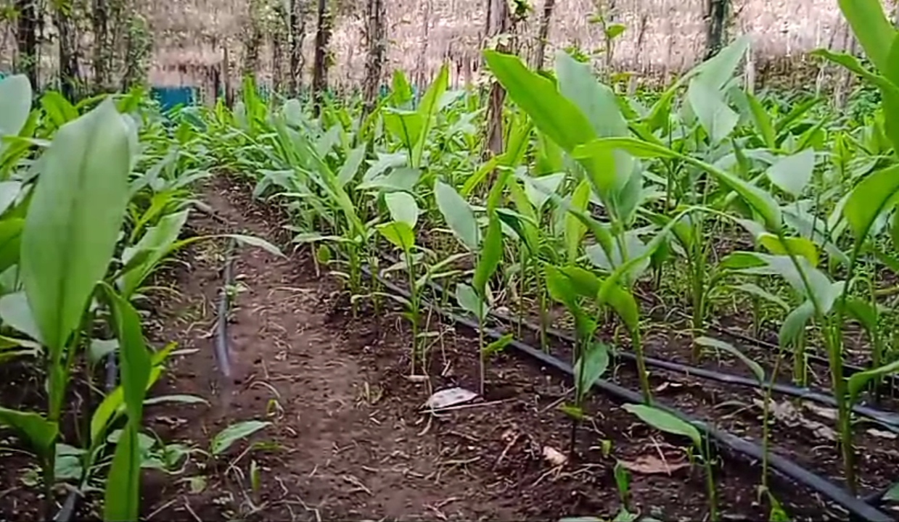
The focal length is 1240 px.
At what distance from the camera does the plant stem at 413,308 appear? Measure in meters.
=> ~2.324 meters.
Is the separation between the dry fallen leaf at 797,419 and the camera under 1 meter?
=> Nope.
